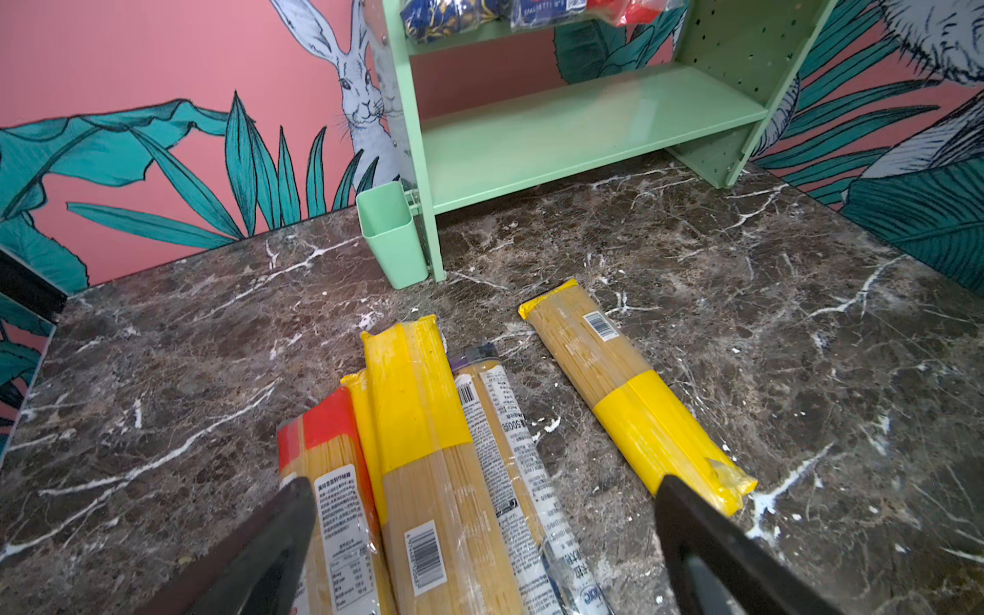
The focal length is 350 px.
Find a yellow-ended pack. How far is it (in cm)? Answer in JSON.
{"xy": [661, 438], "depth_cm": 31.6}
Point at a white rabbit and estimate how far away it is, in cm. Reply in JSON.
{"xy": [364, 107], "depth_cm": 55.0}
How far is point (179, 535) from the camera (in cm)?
31.9
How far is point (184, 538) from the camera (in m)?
0.32
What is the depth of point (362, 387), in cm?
36.5
